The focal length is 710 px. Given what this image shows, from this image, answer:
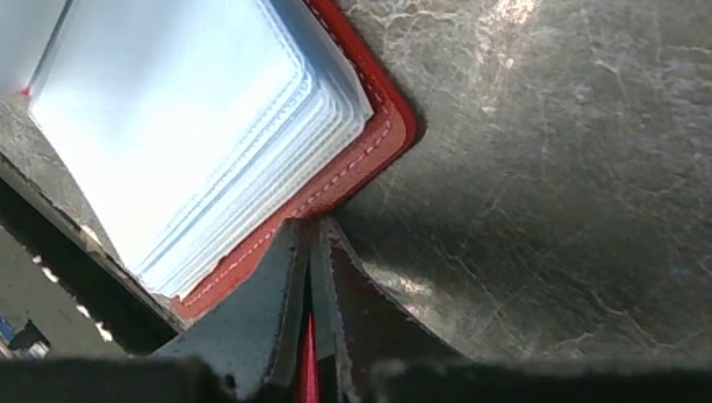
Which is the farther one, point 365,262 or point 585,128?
point 365,262

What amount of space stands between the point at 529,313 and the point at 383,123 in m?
0.04

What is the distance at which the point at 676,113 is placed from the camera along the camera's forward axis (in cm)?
10.0

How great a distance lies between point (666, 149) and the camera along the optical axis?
103 millimetres

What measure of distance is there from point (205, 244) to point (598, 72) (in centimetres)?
9.9

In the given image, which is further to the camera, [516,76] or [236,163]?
[236,163]

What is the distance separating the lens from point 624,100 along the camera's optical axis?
4.09 inches

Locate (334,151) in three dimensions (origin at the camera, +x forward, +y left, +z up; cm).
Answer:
(13.3, 0.4, 1.0)

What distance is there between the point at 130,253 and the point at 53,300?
101 mm

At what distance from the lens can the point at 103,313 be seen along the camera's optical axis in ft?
0.80

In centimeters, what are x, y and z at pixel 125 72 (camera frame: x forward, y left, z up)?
(15.7, 5.3, 2.9)

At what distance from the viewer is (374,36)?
0.13 m

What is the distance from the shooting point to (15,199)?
10.44 inches

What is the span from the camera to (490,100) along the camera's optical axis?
0.12 meters

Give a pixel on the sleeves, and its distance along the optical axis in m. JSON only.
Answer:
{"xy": [184, 82], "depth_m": 0.145}

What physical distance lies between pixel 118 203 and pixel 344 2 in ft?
0.28

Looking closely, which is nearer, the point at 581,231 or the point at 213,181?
the point at 581,231

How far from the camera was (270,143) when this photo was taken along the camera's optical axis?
134 millimetres
